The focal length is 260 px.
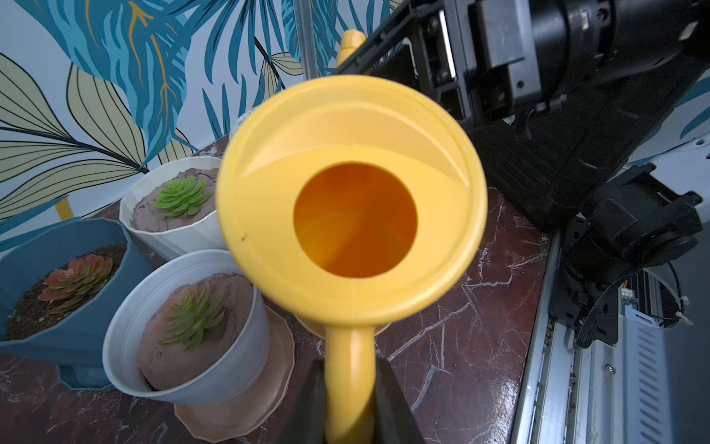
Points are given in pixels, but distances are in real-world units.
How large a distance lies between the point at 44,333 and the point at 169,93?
1.597 feet

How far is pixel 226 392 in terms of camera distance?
249 mm

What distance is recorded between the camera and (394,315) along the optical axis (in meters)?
0.07

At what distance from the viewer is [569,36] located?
0.13 m

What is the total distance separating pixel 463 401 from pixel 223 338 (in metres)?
0.27

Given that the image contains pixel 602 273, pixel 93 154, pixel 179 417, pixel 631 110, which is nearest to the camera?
pixel 179 417

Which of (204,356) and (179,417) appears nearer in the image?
(204,356)

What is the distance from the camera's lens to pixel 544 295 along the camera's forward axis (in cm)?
37.5

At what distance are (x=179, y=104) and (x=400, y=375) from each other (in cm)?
65.2

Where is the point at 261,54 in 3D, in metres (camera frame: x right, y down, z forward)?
(-0.249, -0.416, 0.685)

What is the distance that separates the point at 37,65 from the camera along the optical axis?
379 millimetres

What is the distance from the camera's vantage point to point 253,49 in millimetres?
661

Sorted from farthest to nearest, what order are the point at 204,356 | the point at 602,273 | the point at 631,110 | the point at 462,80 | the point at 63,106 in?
the point at 63,106
the point at 602,273
the point at 631,110
the point at 204,356
the point at 462,80

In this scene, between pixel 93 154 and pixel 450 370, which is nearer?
pixel 450 370

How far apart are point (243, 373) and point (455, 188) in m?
0.26

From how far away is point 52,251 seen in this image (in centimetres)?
29.3

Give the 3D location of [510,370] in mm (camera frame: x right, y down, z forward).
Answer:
(185, 166, 317)

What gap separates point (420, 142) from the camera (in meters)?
0.10

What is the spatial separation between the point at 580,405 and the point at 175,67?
32.49 inches

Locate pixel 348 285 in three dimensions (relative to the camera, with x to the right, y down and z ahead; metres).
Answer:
(-0.002, 0.017, 0.076)

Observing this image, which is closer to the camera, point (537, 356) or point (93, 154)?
point (537, 356)

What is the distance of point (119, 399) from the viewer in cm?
29.5

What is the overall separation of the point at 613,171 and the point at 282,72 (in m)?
0.77
